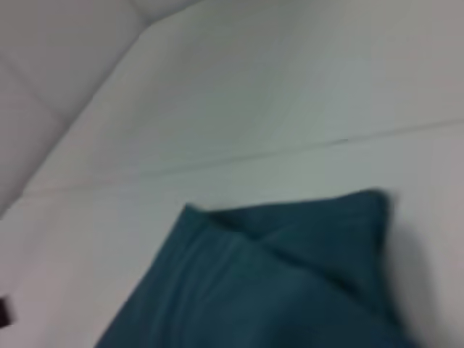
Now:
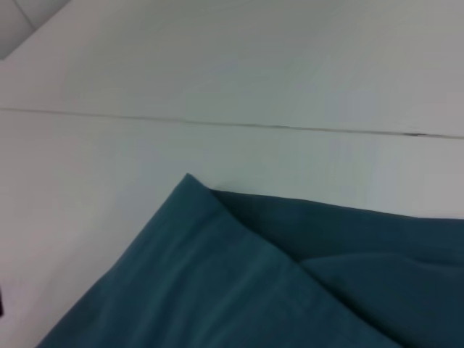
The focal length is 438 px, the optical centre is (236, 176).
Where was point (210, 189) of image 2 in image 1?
[207, 210]
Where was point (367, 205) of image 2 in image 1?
[310, 195]
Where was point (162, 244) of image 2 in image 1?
[171, 253]
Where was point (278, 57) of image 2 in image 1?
[248, 104]
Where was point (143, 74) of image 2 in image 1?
[154, 140]
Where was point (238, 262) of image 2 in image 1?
[219, 251]
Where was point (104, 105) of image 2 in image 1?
[128, 171]
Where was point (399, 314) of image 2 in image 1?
[313, 254]
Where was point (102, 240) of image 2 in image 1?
[137, 266]
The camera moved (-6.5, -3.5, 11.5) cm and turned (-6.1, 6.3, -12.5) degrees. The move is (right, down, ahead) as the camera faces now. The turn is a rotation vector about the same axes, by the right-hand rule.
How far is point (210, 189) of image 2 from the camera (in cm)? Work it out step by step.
In image 1: (207, 210)
Lens distortion: small
Without the rotation = (207, 210) rotated by (6.1, -6.3, 12.5) degrees = (157, 151)
Disparity in x = 157 - 210 = -53 px
Pixels from centre = 157 - 236 = -79 px
Depth = (focal length · move right - pixels from centre · move ahead) / disparity = (438 · (-6.5) - (-79) · 11.5) / (-53) = (-2847 - (-908.5)) / (-53) = -1938.5 / (-53) = 36.6 cm
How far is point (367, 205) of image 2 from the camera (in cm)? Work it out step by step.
In image 1: (310, 195)
Lens distortion: small
Without the rotation = (310, 195) rotated by (6.1, -6.3, 12.5) degrees = (261, 159)
Disparity in x = 261 - 367 = -106 px
Pixels from centre = 261 - 236 = 25 px
Depth = (focal length · move right - pixels from centre · move ahead) / disparity = (438 · (-6.5) - 25 · 11.5) / (-106) = (-2847 - 287.5) / (-106) = -3134.5 / (-106) = 29.6 cm
